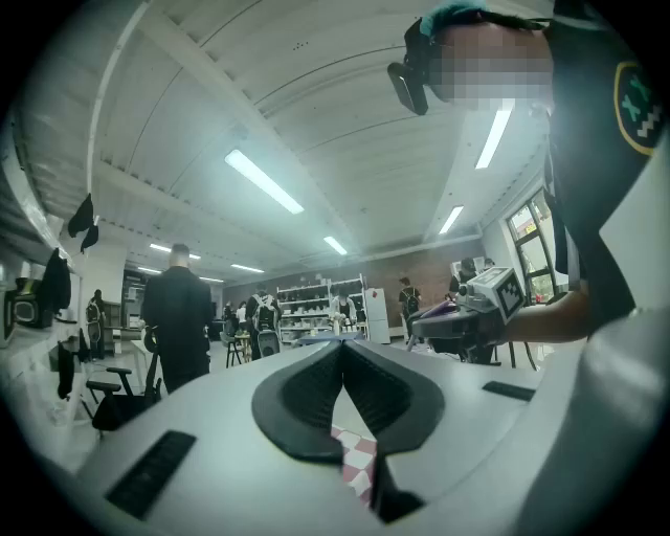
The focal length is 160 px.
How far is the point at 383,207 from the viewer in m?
2.942

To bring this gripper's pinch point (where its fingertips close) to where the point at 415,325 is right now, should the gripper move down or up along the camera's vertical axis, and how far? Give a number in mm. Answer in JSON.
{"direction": "down", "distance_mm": 31}

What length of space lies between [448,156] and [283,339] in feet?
20.087

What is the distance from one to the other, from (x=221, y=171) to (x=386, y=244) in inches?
174.76

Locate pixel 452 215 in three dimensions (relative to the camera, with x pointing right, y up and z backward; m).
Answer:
(2.350, 1.046, -2.688)

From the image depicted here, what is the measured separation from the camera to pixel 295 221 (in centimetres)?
309.0

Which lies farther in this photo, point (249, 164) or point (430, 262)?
point (430, 262)

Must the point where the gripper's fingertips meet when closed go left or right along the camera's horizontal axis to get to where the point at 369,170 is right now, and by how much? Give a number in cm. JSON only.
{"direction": "right", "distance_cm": 45.4}

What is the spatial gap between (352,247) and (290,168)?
10.175 feet

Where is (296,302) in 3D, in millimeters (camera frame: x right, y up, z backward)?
(-1289, -1151, -4985)

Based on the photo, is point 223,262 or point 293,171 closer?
point 293,171

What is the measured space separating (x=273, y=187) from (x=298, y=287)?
3850mm

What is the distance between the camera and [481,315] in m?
0.174

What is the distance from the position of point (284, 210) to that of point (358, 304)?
3.121 meters

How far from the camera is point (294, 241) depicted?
4.020m

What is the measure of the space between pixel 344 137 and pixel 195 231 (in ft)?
11.441

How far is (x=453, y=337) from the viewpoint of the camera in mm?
182

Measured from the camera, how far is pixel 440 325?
0.189 m

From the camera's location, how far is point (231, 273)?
5.482m

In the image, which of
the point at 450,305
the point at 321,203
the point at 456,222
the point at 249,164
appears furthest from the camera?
the point at 456,222

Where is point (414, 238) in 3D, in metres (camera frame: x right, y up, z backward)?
(2.395, 0.885, -4.549)

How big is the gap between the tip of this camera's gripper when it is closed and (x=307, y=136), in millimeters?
1999

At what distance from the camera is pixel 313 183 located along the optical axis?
2041 mm

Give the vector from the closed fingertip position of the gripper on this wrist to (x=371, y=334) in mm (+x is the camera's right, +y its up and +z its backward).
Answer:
(948, -1818, -3991)

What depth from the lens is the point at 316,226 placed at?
3381 mm

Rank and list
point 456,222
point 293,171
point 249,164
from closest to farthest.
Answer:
point 249,164 < point 293,171 < point 456,222
